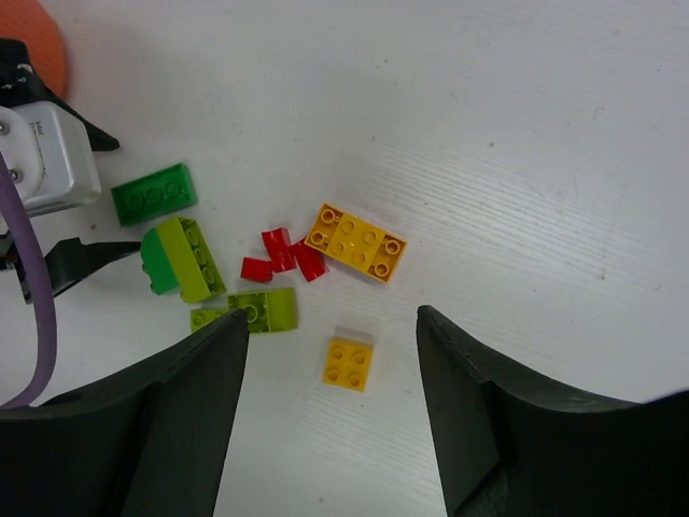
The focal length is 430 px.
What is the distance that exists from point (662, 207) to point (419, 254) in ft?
0.568

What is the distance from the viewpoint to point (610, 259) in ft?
0.986

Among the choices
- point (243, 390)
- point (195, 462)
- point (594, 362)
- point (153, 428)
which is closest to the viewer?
point (153, 428)

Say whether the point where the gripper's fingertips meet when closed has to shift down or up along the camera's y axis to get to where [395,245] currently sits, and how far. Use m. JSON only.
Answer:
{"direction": "up", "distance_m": 0.030}

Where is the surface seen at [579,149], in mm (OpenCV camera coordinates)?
(168, -81, 303)

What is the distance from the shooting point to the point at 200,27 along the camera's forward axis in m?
0.339

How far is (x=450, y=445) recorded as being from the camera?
10.3 cm

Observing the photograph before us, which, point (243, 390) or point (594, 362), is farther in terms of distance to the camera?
point (243, 390)

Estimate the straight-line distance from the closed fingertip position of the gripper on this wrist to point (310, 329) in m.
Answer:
0.183

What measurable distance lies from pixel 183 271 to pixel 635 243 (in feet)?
1.063

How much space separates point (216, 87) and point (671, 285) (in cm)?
36.9

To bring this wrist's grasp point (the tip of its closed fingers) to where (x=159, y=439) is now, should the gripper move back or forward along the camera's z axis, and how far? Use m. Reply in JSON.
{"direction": "back", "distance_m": 0.070}

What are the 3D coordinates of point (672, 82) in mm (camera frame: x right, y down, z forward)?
(229, -126, 296)

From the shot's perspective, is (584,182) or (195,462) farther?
(584,182)

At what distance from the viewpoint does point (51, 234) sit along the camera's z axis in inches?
14.09

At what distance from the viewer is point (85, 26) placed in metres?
0.352

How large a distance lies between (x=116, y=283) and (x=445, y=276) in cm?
26.5

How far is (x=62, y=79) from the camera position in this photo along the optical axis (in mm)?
334

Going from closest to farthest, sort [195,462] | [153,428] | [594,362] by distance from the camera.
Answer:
1. [153,428]
2. [195,462]
3. [594,362]

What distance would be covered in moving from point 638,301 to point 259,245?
280 mm

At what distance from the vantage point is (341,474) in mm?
325

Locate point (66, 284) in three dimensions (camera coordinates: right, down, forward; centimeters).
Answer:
(-15.3, 1.3, 22.9)

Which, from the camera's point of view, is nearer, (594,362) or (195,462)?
(195,462)

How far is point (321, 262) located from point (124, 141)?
0.195 metres

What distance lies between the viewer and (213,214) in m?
0.338

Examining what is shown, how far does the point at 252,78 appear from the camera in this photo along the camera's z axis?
0.334m

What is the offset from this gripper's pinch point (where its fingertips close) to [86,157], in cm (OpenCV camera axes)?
(-11.3, -6.6, 4.2)
